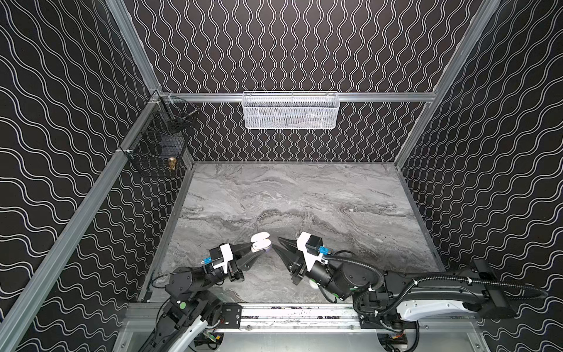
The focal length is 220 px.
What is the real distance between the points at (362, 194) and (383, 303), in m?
0.69
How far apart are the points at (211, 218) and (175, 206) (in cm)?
23.8
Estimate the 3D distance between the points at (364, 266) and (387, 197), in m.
0.81
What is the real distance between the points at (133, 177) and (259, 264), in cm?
57.2
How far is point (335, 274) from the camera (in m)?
0.51
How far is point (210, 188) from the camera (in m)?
1.12
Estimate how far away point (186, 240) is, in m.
0.94
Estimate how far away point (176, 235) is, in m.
0.96
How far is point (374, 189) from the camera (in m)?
1.12
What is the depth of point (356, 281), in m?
0.42
